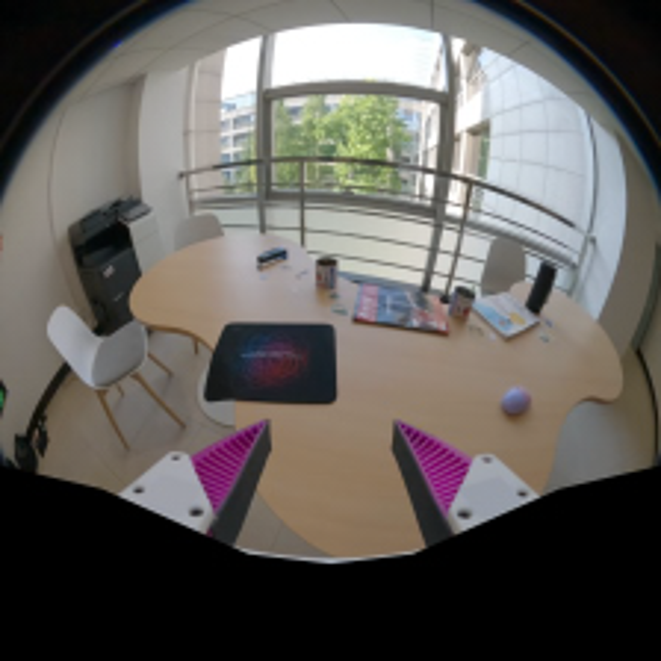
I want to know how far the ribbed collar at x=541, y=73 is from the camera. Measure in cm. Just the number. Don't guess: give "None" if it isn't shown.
None
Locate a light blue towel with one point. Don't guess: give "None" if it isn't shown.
None
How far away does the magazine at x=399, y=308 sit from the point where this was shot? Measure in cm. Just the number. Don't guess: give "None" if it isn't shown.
75.6
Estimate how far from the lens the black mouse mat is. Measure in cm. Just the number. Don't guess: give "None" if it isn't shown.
57.2
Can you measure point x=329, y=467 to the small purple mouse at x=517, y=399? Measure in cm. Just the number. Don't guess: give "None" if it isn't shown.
43.0
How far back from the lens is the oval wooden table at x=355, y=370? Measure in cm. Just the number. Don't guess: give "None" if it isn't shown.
56.9
